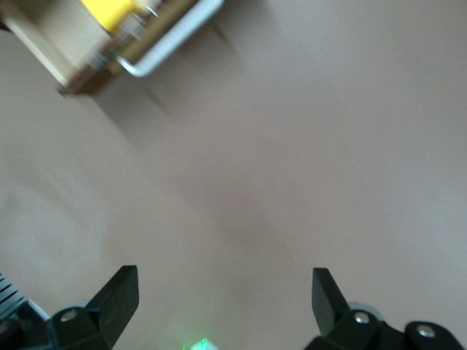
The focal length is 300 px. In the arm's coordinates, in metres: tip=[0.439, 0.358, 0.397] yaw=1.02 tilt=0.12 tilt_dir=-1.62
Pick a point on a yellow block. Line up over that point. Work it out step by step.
Yellow block: pixel (108, 1)
Going straight down, the gripper lands at: (261, 162)
Offset right in the image ≈ -0.181 m
Offset up in the image ≈ 0.230 m
Image right, in the arm's axes = (cos(yaw), sin(yaw)) = (cos(1.02), sin(1.02)) = (0.523, 0.852)
Image up, in the arm's axes = (-sin(yaw), cos(yaw)) = (-0.852, 0.523)
Move = offset right × image right + offset up × image up = -0.181 × (0.523, 0.852) + 0.230 × (-0.852, 0.523) = (-0.291, -0.034) m
New position = tip + move = (0.439, 0.358) + (-0.291, -0.034) = (0.148, 0.324) m
Distance to move = √((-0.291)² + (-0.034)²) = 0.293 m
Lined up already (within 0.02 m)? 0.293 ≥ 0.02, so no
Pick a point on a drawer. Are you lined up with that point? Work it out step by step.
Drawer: pixel (96, 62)
Going straight down, the gripper lands at: (261, 162)
Offset right in the image ≈ -0.196 m
Offset up in the image ≈ 0.154 m
Image right, in the arm's axes = (cos(yaw), sin(yaw)) = (cos(1.02), sin(1.02)) = (0.523, 0.852)
Image up, in the arm's axes = (-sin(yaw), cos(yaw)) = (-0.852, 0.523)
Move = offset right × image right + offset up × image up = -0.196 × (0.523, 0.852) + 0.154 × (-0.852, 0.523) = (-0.234, -0.086) m
New position = tip + move = (0.439, 0.358) + (-0.234, -0.086) = (0.205, 0.272) m
Distance to move = √((-0.234)² + (-0.086)²) = 0.249 m
Lined up (within 0.02 m)? 0.249 ≥ 0.02, so no
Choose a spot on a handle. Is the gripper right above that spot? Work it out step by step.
Handle: pixel (210, 2)
Going straight down, the gripper lands at: (261, 162)
Offset right in the image ≈ -0.056 m
Offset up in the image ≈ 0.229 m
Image right, in the arm's axes = (cos(yaw), sin(yaw)) = (cos(1.02), sin(1.02)) = (0.523, 0.852)
Image up, in the arm's axes = (-sin(yaw), cos(yaw)) = (-0.852, 0.523)
Move = offset right × image right + offset up × image up = -0.056 × (0.523, 0.852) + 0.229 × (-0.852, 0.523) = (-0.224, 0.072) m
New position = tip + move = (0.439, 0.358) + (-0.224, 0.072) = (0.215, 0.430) m
Distance to move = √((-0.224)² + 0.072²) = 0.235 m
Lined up (within 0.02 m)? 0.235 ≥ 0.02, so no
